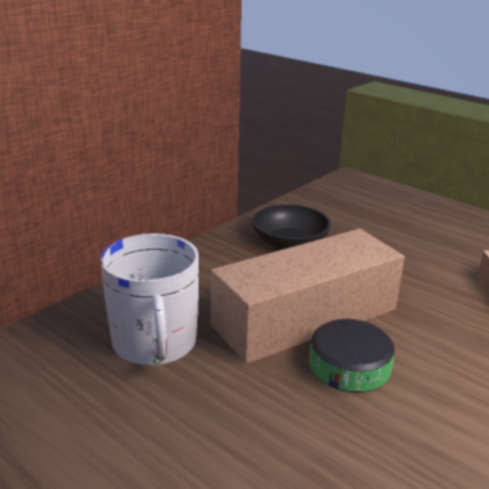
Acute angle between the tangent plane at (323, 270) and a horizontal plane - 0 deg
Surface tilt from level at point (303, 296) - 90 deg
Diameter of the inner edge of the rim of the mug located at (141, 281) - 9.3 cm
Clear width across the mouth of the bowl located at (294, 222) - 10.4 cm
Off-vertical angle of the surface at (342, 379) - 0 deg
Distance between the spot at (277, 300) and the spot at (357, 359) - 9.8 cm
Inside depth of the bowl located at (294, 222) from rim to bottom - 2.8 cm
